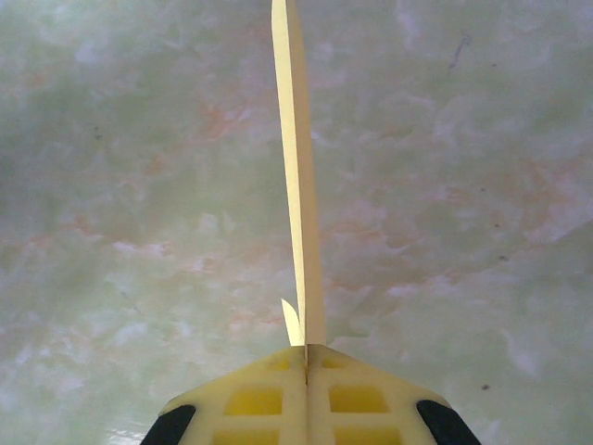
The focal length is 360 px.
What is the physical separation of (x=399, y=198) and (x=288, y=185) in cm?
7.0

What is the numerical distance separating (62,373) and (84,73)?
0.208 metres

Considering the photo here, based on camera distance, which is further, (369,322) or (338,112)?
(338,112)

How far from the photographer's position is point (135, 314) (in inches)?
8.88

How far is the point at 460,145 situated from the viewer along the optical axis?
0.221 metres

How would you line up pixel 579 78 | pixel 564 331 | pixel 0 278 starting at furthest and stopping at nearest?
pixel 0 278 > pixel 579 78 > pixel 564 331

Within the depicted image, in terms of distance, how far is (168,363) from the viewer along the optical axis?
21.8 cm

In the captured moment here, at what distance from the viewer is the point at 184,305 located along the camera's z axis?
0.731 ft

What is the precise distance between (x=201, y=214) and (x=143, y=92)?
0.102 m

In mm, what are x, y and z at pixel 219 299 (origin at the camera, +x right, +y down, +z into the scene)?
(-49, 47, 221)

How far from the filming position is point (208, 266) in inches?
8.88

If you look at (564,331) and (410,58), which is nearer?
(564,331)

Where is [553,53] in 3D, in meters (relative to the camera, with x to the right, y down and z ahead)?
(0.160, -0.107, 0.224)

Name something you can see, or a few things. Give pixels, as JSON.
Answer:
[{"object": "folded paper", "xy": [298, 167]}]

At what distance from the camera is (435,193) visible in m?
0.217

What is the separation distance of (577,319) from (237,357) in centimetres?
19.2

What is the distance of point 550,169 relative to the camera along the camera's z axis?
0.212 m

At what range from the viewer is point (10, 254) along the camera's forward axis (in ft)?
0.798
